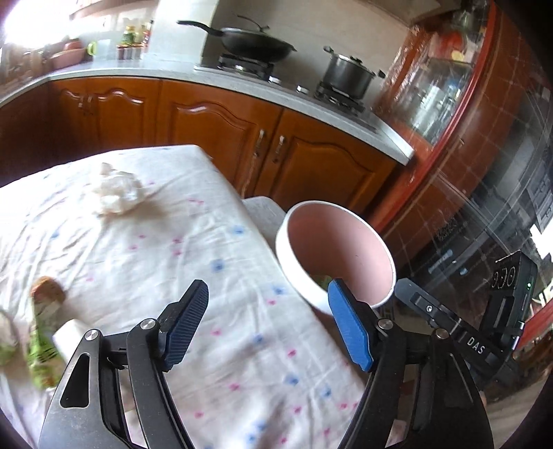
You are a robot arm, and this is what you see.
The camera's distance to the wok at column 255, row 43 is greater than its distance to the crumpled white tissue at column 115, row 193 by 386 millimetres.
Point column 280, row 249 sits 283 millimetres from the camera.
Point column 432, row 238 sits 475 millimetres from the camera.
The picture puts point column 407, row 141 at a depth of 716 millimetres.
